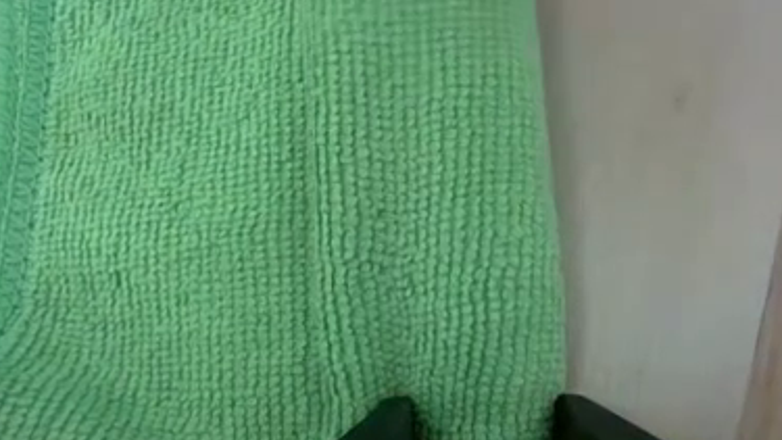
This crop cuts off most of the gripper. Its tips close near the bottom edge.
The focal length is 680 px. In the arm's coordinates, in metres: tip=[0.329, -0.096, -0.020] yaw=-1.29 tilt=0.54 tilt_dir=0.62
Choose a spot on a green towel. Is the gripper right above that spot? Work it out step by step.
Green towel: pixel (213, 232)
Where the gripper would land: (483, 429)
Offset right in the picture ≈ -0.045 m
Offset up in the picture ≈ 0.033 m
Picture right, in the arm's axes = (cos(yaw), sin(yaw)) = (cos(-1.29), sin(-1.29)) = (0.277, -0.961)
Picture up, in the arm's axes = (-sin(yaw), cos(yaw)) = (0.961, 0.277)
Move = offset right × picture right + offset up × picture up = -0.045 × (0.277, -0.961) + 0.033 × (0.961, 0.277) = (0.019, 0.052) m
Target = tip + move = (0.329, -0.096) + (0.019, 0.052) = (0.348, -0.044) m
Distance to move = √(0.019² + 0.052²) = 0.055 m
Lined up (within 0.02 m)? 0.055 ≥ 0.02, so no
